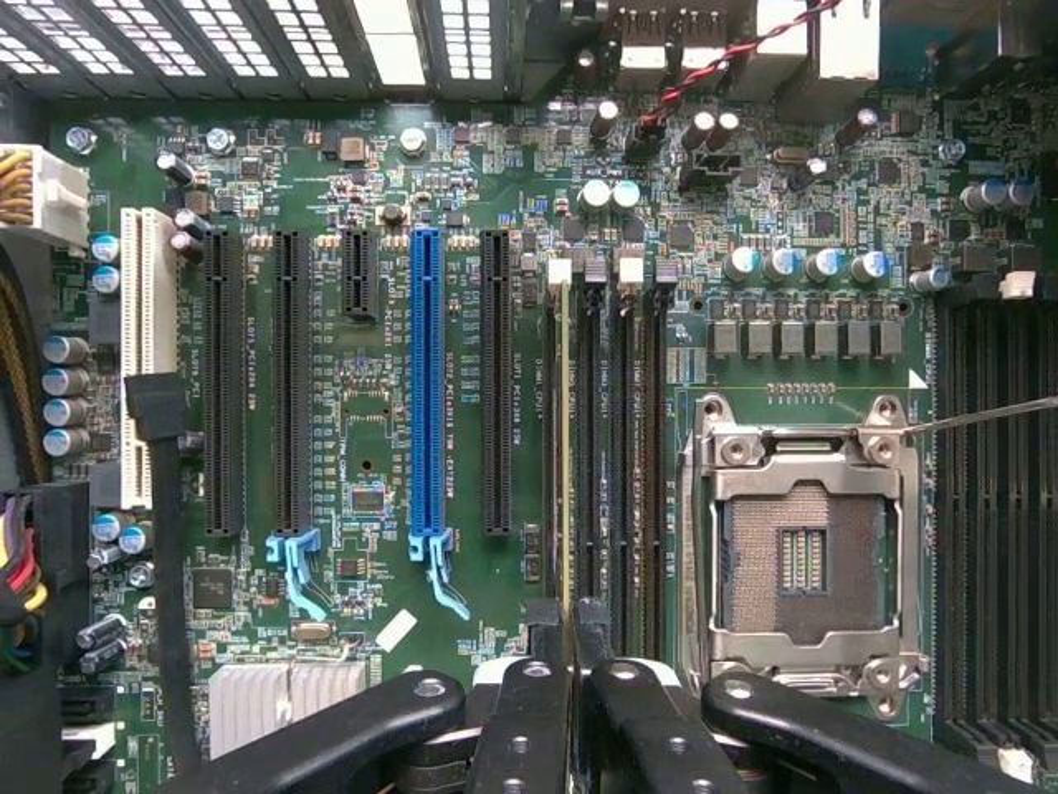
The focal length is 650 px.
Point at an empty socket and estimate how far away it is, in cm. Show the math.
Location: (804, 546)
Endpoints: (719, 544), (919, 546)
Apparent size = √((919 − 719)² + (546 − 544)²) = 200 px
Physical size ≈ 6.5 cm
Distance = focal length × physical size / apparent size = 650 × 6.5 / 200 = 21.1 cm
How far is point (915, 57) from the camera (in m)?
0.20
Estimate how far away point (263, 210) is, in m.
0.20
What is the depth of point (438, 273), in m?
0.19
